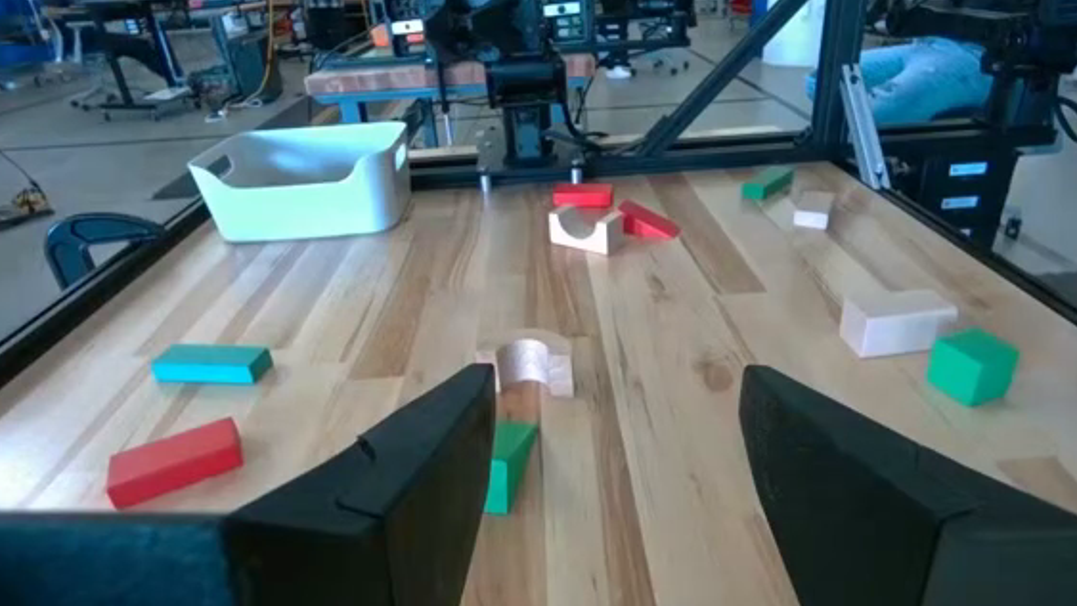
If someone looks at a mirrored copy of this photo, which side, left or right, should they search for the red block @ 157,467?
A) left B) right
B
Were the photo printed and hung upside down on a wall, which of the wood block @ 894,322 or the red block @ 157,467 would be seen nearer the floor?
A) the red block B) the wood block
B
If this photo were flipped vertically, top to bottom, would the red block @ 157,467 be on the right or left side of the wood block @ 894,322?
A) left B) right
A
To get the green block @ 974,358 more centred, should the arm rotate the camera a bit right?
A) yes B) no
A
To spot the wood block @ 894,322 near the end of an edge-to-edge sweep of the photo, should the sweep begin at the right or left edge?
A) left B) right
A
